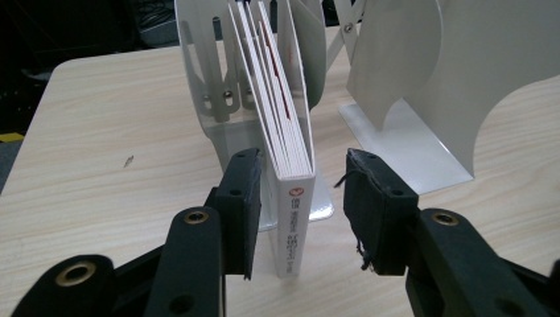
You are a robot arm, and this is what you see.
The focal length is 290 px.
Tell me the distance between the book at (291, 132) and point (16, 175). I need it in m. 0.29m.
Estimate how far from the lens point (540, 135) is. I need it in m. 0.32m.
Camera-to-point (536, 167) range? I need it in m. 0.29m.
